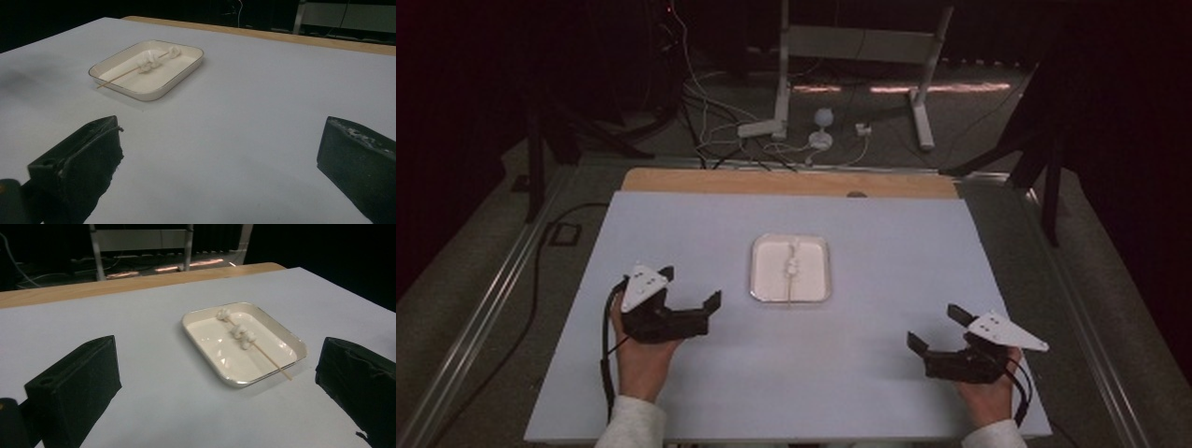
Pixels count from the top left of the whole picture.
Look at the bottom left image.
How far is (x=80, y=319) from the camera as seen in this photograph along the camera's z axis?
31.1 cm

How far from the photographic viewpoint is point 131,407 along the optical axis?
0.212 metres

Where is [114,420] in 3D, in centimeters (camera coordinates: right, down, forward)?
(-8.3, 8.3, 19.9)

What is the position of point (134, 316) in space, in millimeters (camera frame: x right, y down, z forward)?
(-104, -32, 330)

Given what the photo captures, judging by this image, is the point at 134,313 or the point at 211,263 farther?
the point at 211,263

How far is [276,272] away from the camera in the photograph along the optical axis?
55.5 centimetres

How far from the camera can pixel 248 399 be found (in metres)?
0.236

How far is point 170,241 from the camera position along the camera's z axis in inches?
68.78

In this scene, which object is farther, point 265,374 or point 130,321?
point 130,321

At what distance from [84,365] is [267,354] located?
0.883 feet

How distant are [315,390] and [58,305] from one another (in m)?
0.404

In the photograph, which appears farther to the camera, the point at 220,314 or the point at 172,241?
the point at 172,241

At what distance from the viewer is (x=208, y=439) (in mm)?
196

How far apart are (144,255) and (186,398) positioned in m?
2.101

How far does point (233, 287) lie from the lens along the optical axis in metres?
0.454

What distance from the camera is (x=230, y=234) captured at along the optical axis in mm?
2330

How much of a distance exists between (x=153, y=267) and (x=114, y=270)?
360mm
